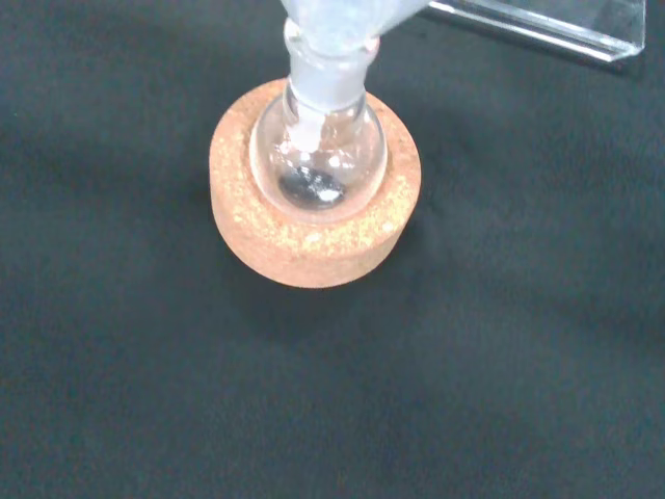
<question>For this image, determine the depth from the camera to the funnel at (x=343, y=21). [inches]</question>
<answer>6.6</answer>
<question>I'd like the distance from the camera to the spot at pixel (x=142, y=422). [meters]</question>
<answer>0.211</answer>
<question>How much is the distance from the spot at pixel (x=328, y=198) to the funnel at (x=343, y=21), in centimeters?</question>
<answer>6.9</answer>
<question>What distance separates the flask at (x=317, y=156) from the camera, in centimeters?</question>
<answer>21.3</answer>
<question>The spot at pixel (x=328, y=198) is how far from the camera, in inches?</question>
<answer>8.7</answer>
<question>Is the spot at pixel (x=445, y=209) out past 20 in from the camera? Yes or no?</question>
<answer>No.</answer>
